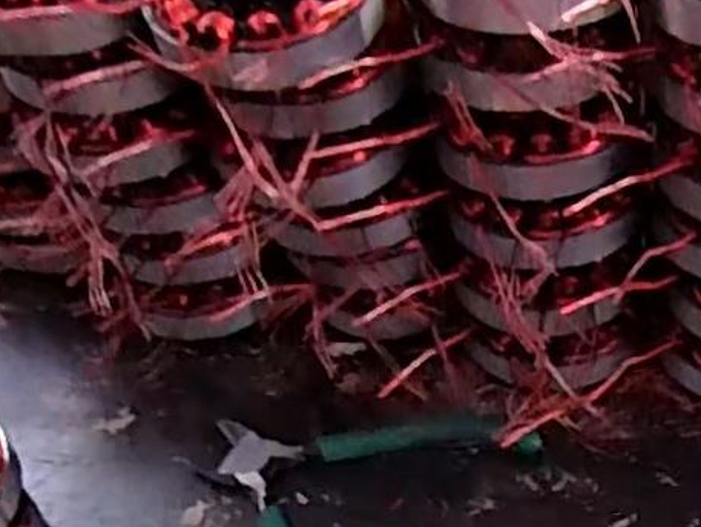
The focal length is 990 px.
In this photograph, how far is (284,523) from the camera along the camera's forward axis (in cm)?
42.6

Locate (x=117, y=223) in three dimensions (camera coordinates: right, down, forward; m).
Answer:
(-0.100, -0.016, 0.462)

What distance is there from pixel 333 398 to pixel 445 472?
7.2cm

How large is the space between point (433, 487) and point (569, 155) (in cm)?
15.4

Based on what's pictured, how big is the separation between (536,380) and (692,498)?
8.6cm

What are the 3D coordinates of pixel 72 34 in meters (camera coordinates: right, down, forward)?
(-0.101, -0.084, 0.406)

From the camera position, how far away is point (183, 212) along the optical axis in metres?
0.475

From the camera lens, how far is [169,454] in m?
0.467

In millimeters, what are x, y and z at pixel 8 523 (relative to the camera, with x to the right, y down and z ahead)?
(-132, 102, 403)

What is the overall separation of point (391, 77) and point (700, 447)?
204 mm

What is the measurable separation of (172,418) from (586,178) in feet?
0.733

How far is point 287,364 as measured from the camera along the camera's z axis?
497 millimetres

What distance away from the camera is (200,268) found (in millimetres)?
488

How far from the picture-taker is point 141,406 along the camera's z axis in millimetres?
488

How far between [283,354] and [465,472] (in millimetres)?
118

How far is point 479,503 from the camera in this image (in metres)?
0.416

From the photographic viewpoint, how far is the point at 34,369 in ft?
1.722

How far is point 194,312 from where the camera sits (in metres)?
0.494
